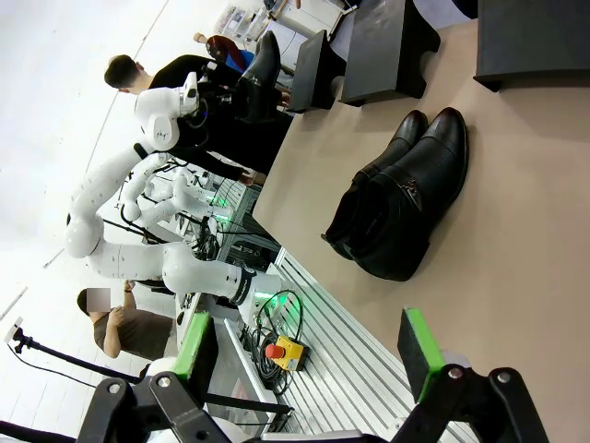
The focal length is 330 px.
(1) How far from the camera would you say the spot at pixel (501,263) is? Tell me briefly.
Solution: Roughly 330 mm.
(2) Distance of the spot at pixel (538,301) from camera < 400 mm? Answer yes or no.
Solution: yes
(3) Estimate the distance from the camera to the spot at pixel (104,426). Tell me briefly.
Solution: 74 mm or so.
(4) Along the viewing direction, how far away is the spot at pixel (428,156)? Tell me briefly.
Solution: 424 mm from the camera.
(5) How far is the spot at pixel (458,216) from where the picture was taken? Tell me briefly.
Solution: 411 mm from the camera.
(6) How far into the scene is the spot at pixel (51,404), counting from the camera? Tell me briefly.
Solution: Roughly 1752 mm from the viewpoint.
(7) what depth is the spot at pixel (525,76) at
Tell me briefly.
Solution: About 298 mm from the camera.
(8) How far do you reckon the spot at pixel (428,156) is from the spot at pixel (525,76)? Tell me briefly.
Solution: Around 174 mm.
